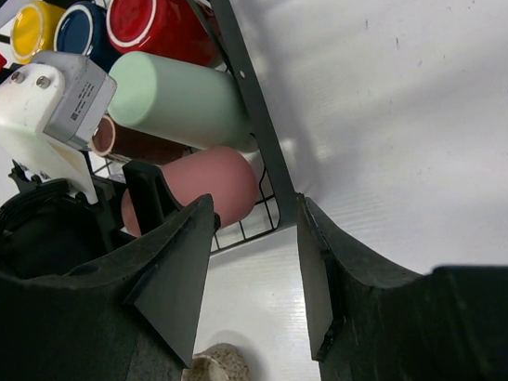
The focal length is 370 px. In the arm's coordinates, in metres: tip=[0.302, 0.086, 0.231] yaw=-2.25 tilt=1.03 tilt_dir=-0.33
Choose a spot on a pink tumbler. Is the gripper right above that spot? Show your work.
Pink tumbler: at (216, 171)
Going straight down, the gripper lands at: (381, 193)
Gap right in the image ≈ -0.101 m
Gap up in the image ≈ 0.019 m
Image right, in the arm's axes = (cos(yaw), sin(yaw)) = (cos(-2.25), sin(-2.25)) = (-0.628, -0.778)
Image up, in the arm's axes = (-sin(yaw), cos(yaw)) = (0.778, -0.628)
Move = gap right × image right + gap up × image up = -0.101 × (-0.628, -0.778) + 0.019 × (0.778, -0.628) = (0.078, 0.067) m
Goal = tip + move = (0.302, 0.086) + (0.078, 0.067) = (0.380, 0.153) m
Distance to move = √(0.078² + 0.067²) = 0.103 m
Lined up (within 0.02 m)? 0.103 ≥ 0.02, so no
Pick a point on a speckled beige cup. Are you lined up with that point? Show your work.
Speckled beige cup: at (220, 365)
Going straight down, the gripper lands at: (381, 193)
Gap right in the image ≈ -0.156 m
Gap up in the image ≈ -0.180 m
Image right, in the arm's axes = (cos(yaw), sin(yaw)) = (cos(-2.25), sin(-2.25)) = (-0.628, -0.778)
Image up, in the arm's axes = (-sin(yaw), cos(yaw)) = (0.778, -0.628)
Move = gap right × image right + gap up × image up = -0.156 × (-0.628, -0.778) + (-0.180) × (0.778, -0.628) = (-0.042, 0.234) m
Goal = tip + move = (0.302, 0.086) + (-0.042, 0.234) = (0.260, 0.320) m
Distance to move = √((-0.042)² + 0.234²) = 0.238 m
Lined up (within 0.02 m)? 0.238 ≥ 0.02, so no
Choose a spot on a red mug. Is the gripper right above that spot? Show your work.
Red mug: at (152, 19)
Going straight down, the gripper lands at: (381, 193)
Gap right in the image ≈ -0.176 m
Gap up in the image ≈ 0.160 m
Image right, in the arm's axes = (cos(yaw), sin(yaw)) = (cos(-2.25), sin(-2.25)) = (-0.628, -0.778)
Image up, in the arm's axes = (-sin(yaw), cos(yaw)) = (0.778, -0.628)
Move = gap right × image right + gap up × image up = -0.176 × (-0.628, -0.778) + 0.160 × (0.778, -0.628) = (0.235, 0.036) m
Goal = tip + move = (0.302, 0.086) + (0.235, 0.036) = (0.537, 0.122) m
Distance to move = √(0.235² + 0.036²) = 0.238 m
Lined up (within 0.02 m)? 0.238 ≥ 0.02, so no
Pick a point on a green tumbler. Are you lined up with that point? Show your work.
Green tumbler: at (186, 103)
Going straight down, the gripper lands at: (381, 193)
Gap right in the image ≈ -0.123 m
Gap up in the image ≈ 0.073 m
Image right, in the arm's axes = (cos(yaw), sin(yaw)) = (cos(-2.25), sin(-2.25)) = (-0.628, -0.778)
Image up, in the arm's axes = (-sin(yaw), cos(yaw)) = (0.778, -0.628)
Move = gap right × image right + gap up × image up = -0.123 × (-0.628, -0.778) + 0.073 × (0.778, -0.628) = (0.134, 0.050) m
Goal = tip + move = (0.302, 0.086) + (0.134, 0.050) = (0.436, 0.136) m
Distance to move = √(0.134² + 0.050²) = 0.143 m
Lined up (within 0.02 m)? 0.143 ≥ 0.02, so no
